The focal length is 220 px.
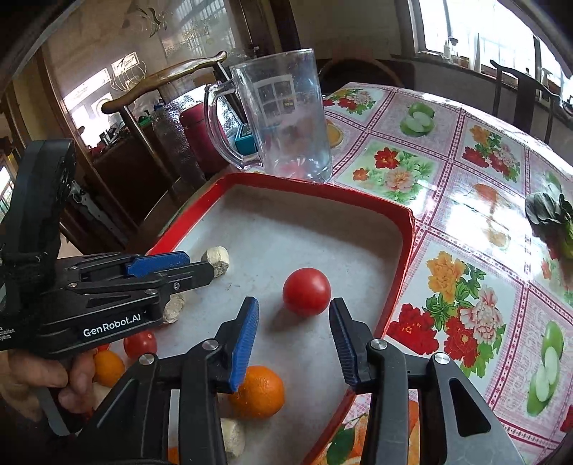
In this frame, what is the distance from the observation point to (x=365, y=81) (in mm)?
1141

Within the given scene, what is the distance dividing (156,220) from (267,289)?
285 millimetres

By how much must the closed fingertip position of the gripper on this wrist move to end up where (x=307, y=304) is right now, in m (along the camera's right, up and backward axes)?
(0.008, 0.000, -0.003)

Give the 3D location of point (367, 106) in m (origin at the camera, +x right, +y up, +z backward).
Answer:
(0.118, 0.218, -0.279)

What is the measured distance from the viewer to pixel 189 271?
0.489 feet

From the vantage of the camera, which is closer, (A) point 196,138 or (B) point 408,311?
(B) point 408,311

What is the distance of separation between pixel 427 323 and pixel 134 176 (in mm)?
1171

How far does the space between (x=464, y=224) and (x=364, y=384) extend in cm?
18.8

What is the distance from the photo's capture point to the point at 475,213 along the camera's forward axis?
16.7cm

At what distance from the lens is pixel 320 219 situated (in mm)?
197

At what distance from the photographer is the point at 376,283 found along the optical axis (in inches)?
5.99

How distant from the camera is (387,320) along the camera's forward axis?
11.0 cm

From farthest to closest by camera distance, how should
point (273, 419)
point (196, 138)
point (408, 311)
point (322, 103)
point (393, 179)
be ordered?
point (196, 138), point (393, 179), point (322, 103), point (408, 311), point (273, 419)

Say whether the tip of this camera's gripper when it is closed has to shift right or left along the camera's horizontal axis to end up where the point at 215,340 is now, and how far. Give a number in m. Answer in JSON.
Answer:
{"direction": "left", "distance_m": 0.032}

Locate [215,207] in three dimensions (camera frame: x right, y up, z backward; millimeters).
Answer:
(-87, 44, -236)

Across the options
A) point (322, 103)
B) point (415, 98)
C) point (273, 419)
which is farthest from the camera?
point (415, 98)

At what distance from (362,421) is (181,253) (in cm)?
19.3

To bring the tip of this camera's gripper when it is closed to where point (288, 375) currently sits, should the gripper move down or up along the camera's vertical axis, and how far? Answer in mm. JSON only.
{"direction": "down", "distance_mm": 48}

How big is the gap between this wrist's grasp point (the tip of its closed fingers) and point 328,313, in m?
0.032

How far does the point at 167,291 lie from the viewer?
118 mm

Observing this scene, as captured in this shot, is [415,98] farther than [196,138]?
No

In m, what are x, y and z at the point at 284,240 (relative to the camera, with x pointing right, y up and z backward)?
(-0.007, 0.005, -0.195)

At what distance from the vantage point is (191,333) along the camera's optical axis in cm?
15.6

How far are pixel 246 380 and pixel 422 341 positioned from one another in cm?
11.5

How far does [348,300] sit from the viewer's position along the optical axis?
0.491 feet

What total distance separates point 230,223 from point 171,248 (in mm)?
69

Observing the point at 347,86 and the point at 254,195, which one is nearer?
the point at 254,195
